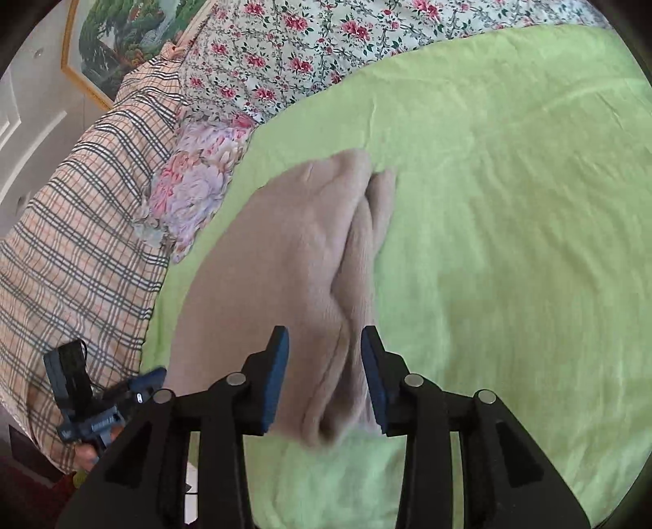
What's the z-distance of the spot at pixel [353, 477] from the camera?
~0.128 m

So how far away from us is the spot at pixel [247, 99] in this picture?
~0.511 m

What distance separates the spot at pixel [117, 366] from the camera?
~0.388 m

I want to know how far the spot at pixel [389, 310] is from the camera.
~0.186 m

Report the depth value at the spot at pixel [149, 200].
~0.553 m

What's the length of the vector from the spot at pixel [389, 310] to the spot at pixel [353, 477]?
~0.127 m

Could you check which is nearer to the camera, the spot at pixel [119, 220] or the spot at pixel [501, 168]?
The spot at pixel [501, 168]

